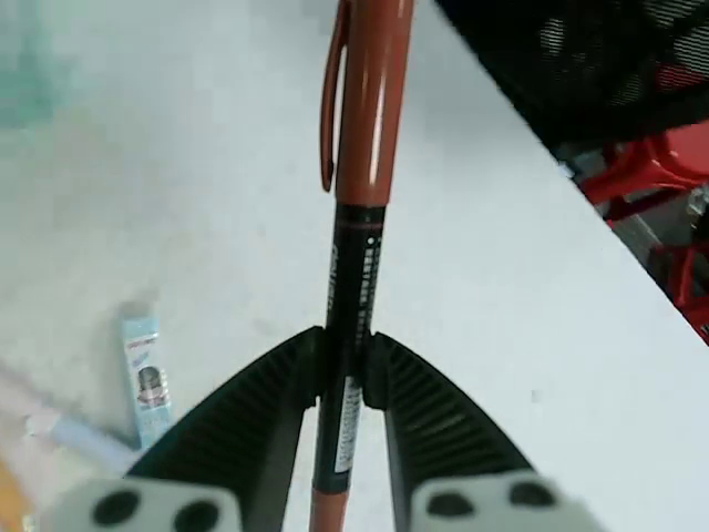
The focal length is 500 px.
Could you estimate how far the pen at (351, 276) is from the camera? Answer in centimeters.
About 12.2 cm.

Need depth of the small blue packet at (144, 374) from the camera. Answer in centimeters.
About 22.9 cm.

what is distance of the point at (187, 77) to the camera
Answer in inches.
About 10.0 in.

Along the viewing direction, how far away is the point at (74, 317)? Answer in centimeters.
About 21.9 cm.

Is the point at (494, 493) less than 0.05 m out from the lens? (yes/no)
No.

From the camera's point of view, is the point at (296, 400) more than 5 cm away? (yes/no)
Yes.

